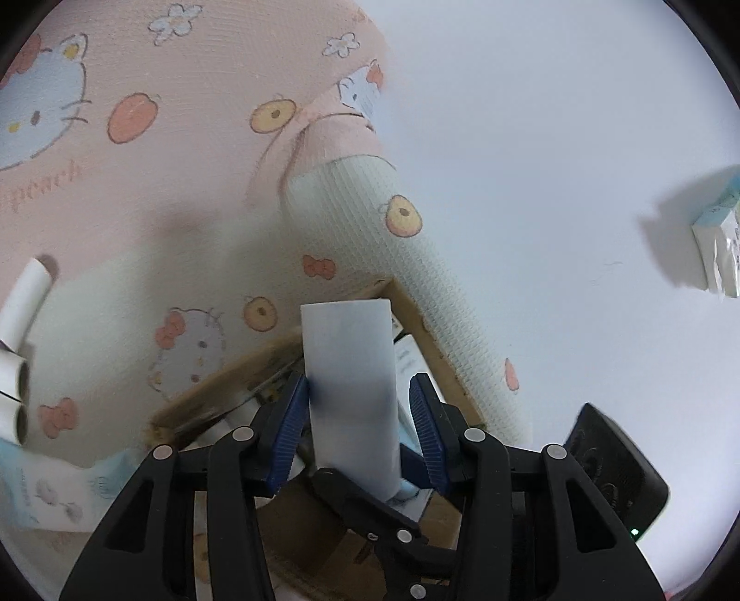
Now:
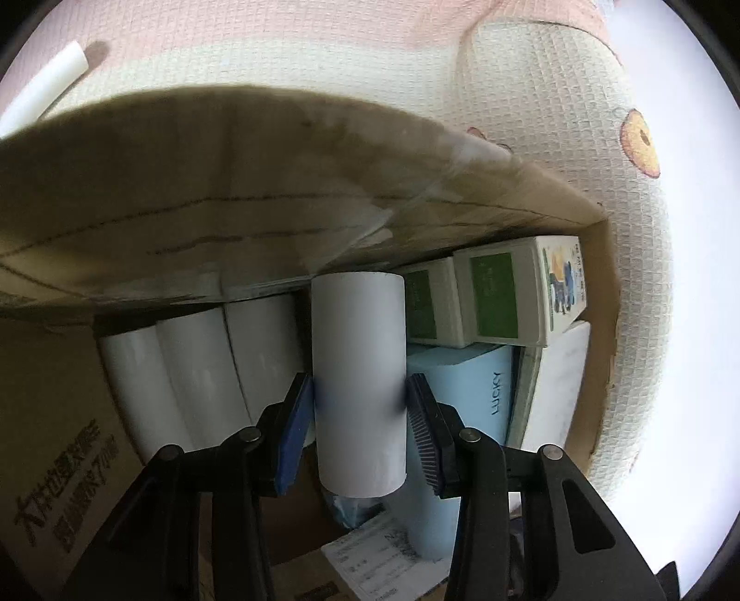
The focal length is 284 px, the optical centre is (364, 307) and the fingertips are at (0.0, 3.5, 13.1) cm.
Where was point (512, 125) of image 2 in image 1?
[326, 246]
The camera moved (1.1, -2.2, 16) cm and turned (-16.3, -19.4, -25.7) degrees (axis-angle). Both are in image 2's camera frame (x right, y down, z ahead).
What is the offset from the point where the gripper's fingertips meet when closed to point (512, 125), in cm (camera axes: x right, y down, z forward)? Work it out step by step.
In image 1: (326, 246)
Lens distortion: too large to triangulate
Depth by eye ≈ 17.7 cm
Right of the camera ≈ 12.4 cm
Down from the camera ≈ -15.3 cm
From the fingertips = (right, down, depth) - fingertips = (12.4, -15.3, 17.7) - (0.0, 3.5, 13.1) = (12.4, -18.8, 4.6) cm
If I closed now, would that point be between the fingertips? no
